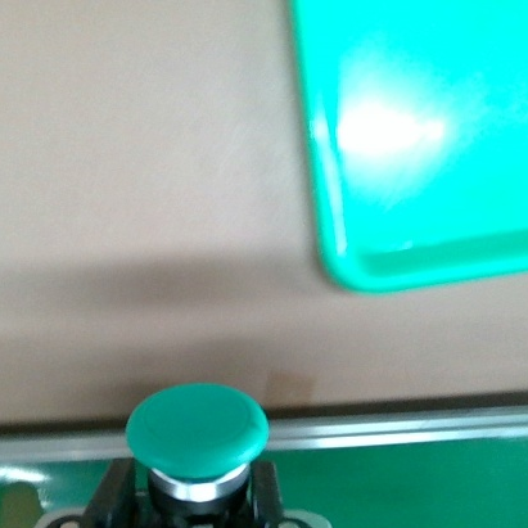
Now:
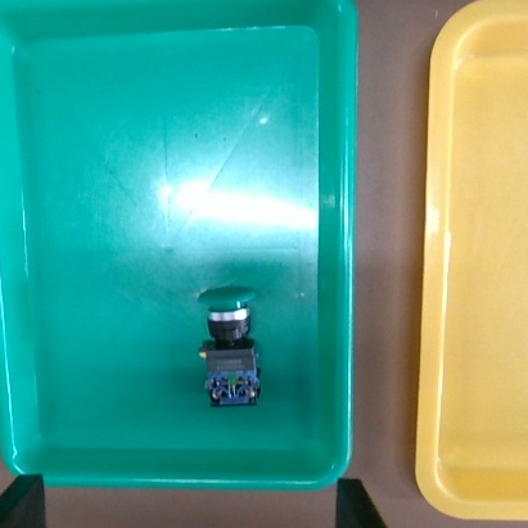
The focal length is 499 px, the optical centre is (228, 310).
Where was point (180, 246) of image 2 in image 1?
out of view
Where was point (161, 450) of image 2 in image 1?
[518, 232]
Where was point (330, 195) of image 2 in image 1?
out of view
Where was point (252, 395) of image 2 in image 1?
out of view
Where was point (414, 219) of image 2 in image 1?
out of view
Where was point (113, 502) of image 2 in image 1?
[453, 317]
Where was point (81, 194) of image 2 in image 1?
out of view
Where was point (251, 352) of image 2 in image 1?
out of view
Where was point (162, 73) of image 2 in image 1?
out of view
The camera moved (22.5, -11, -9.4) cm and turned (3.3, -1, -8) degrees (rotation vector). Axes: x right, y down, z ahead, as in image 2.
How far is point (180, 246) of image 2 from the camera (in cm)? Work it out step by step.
In image 1: out of view, so can't triangulate
Depth ~ 35.3 cm
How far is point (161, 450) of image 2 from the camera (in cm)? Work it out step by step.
In image 1: (518, 232)
Lens distortion: small
Without the rotation = (518, 232) rotated by (-3.3, 1, 8) degrees = (534, 302)
Parallax in x = 534 - 161 = 373 px
Pixels from centre = 534 - 228 = 306 px
Depth = (focal length * move right - pixels from centre * move ahead) / parallax = (499 * 22.5 - 306 * (-9.4)) / 373 = (11227.5 - (-2876.4)) / 373 = 14103.9 / 373 = 37.8 cm
